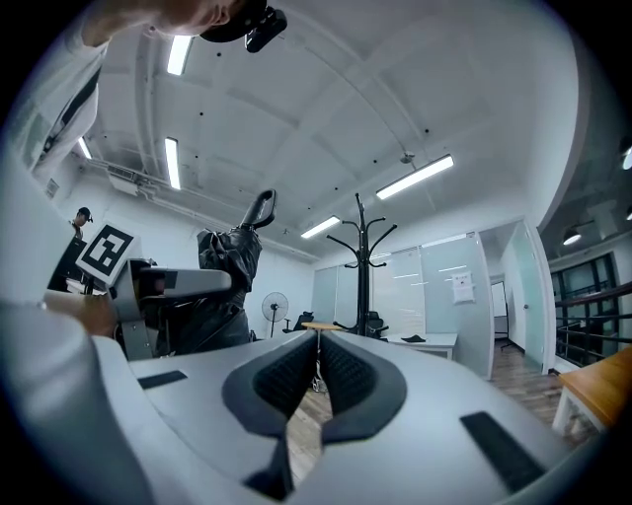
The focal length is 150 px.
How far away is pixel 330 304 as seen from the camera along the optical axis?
13.851 ft

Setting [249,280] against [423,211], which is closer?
[249,280]

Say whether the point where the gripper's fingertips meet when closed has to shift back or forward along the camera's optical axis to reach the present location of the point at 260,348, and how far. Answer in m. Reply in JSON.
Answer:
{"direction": "back", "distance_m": 0.036}

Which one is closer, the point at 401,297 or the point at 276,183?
the point at 401,297

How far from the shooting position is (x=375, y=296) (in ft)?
10.452

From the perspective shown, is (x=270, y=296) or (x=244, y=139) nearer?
(x=244, y=139)

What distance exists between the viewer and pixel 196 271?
12.9 centimetres

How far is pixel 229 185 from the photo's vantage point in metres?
3.513

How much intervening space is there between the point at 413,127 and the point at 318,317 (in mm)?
5108

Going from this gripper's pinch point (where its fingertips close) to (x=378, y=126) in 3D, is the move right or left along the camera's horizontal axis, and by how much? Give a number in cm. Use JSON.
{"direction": "right", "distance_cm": 104.8}

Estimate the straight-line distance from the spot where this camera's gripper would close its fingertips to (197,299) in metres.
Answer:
0.127

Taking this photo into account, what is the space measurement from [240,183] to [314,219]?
233.6cm

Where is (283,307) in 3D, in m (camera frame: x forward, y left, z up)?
(4.215, 0.996, -1.603)

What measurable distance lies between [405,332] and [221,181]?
5566mm

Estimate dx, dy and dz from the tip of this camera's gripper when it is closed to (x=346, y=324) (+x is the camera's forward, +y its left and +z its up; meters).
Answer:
(3.432, -0.735, -1.775)

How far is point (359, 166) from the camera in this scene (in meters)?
2.809

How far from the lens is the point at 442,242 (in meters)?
2.375

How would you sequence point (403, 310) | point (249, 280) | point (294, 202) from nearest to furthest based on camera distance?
point (249, 280), point (403, 310), point (294, 202)

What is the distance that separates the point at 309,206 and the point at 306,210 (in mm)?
195

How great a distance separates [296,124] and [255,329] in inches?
192.19

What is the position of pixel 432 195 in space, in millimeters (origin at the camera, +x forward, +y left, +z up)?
(2597, -2439, 1229)

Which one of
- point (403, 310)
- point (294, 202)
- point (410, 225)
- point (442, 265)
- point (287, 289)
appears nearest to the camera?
point (442, 265)

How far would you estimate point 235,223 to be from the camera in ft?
13.563

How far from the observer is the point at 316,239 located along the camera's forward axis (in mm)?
4930

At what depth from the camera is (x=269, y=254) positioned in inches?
178.85

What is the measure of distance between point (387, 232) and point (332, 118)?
250.7 centimetres

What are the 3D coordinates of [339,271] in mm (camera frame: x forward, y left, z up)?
(4352, -643, -547)
